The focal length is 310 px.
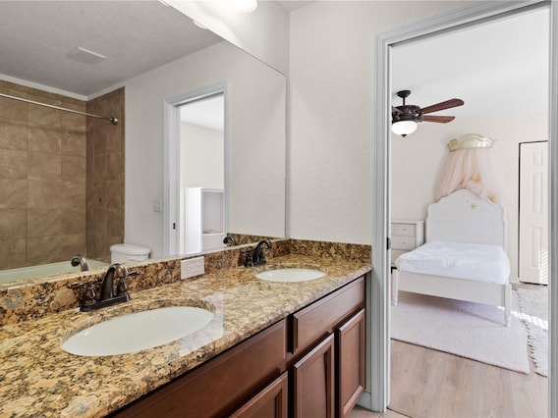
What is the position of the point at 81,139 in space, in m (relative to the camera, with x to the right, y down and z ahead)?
(-0.68, -0.24, 1.06)

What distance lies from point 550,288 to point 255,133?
1748mm

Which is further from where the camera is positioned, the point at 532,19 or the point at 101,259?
the point at 532,19

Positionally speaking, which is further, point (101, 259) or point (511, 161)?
point (511, 161)

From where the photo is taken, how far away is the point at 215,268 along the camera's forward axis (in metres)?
1.59

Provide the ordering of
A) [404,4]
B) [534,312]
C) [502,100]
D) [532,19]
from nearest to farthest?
1. [404,4]
2. [532,19]
3. [534,312]
4. [502,100]

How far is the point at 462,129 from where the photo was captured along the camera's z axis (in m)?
4.84

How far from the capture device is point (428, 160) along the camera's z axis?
5100 mm

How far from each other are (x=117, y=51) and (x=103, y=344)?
3.51 ft

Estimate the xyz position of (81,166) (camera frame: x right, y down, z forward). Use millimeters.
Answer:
(-683, -147, 1064)

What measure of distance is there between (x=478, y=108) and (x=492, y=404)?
3.91 m

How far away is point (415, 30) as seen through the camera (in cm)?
168

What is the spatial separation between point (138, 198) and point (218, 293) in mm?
527

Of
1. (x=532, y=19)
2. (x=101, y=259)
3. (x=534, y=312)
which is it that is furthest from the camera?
(x=534, y=312)

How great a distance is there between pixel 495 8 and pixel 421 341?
8.01 feet

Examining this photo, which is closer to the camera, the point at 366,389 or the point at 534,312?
the point at 366,389

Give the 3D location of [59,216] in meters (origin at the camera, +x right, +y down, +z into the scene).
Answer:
(-0.73, 0.02, 1.02)

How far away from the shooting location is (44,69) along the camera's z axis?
3.19ft

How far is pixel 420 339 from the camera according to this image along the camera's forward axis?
8.84ft

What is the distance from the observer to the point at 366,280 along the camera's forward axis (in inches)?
71.6

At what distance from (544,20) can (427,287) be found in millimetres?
2527

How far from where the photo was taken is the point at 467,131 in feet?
15.8

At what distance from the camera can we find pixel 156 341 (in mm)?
1013
